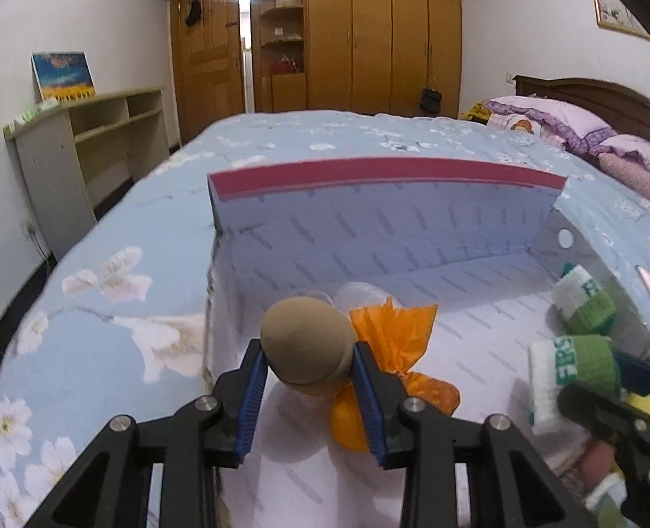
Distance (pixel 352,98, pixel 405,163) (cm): 278.8
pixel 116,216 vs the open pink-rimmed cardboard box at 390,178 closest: open pink-rimmed cardboard box at 390,178
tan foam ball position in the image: 307,346
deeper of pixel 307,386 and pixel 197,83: pixel 197,83
